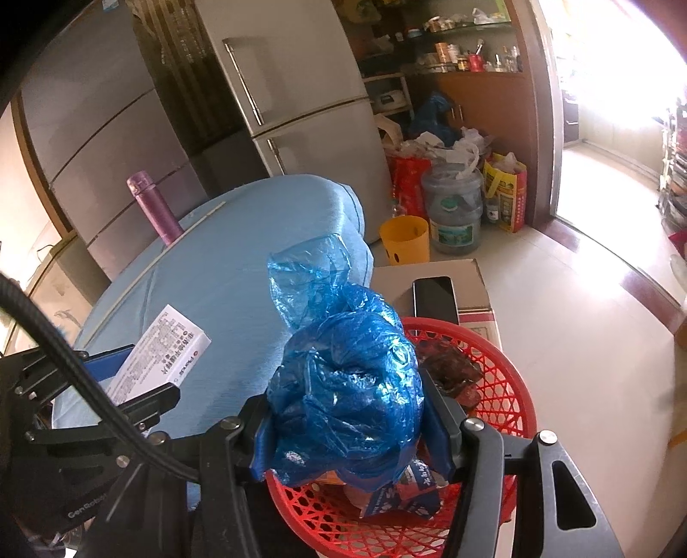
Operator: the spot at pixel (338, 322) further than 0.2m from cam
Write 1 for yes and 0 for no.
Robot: 0
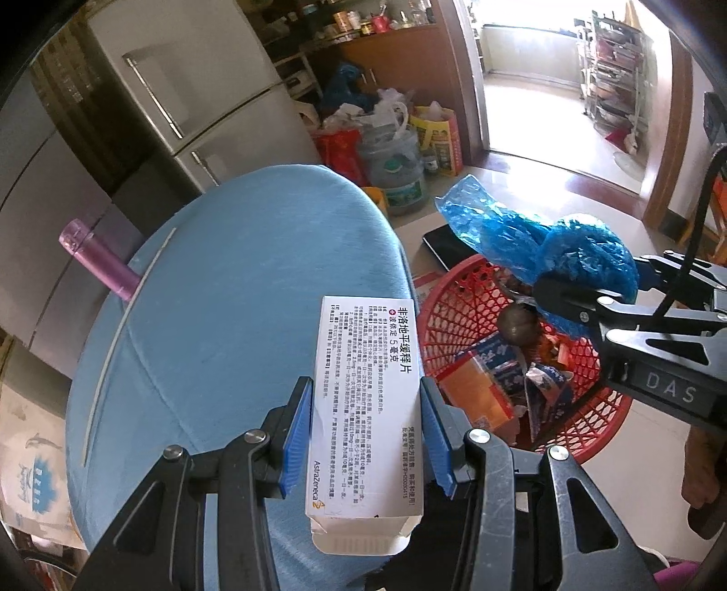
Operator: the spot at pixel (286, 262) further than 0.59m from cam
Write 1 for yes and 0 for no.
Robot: 0
